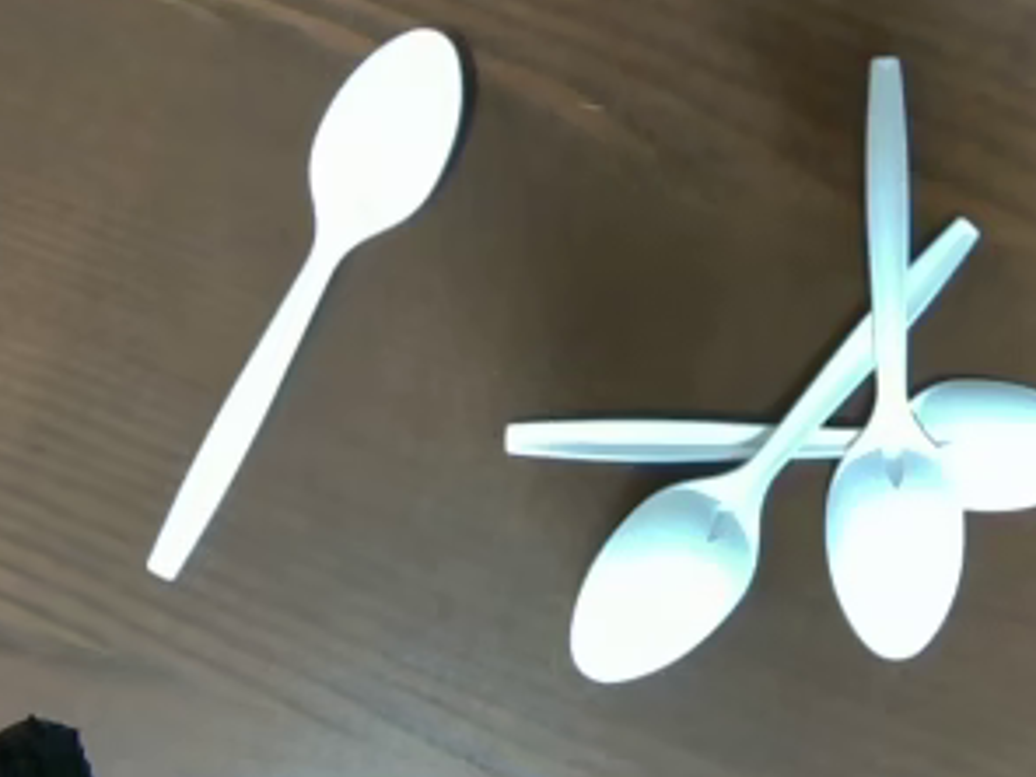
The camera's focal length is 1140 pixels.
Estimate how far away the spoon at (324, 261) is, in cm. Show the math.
True size ≈ 17.1 cm
Edges: (165, 580), (439, 32)
Size in the image = √((439 - 165)² + (580 - 32)²) = 613 px
Distance from the camera = focal length · true size / size in the image = 1140 · 17.1 / 613 = 31.8 cm
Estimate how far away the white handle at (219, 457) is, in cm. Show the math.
True size ≈ 10.1 cm
Edges: (161, 574), (324, 249)
Size in the image = √((324 - 161)² + (574 - 249)²) = 364 px
Distance from the camera = focal length · true size / size in the image = 1140 · 10.1 / 364 = 31.6 cm
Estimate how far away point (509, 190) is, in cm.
33.3
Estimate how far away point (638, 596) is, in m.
0.294
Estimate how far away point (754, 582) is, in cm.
31.4
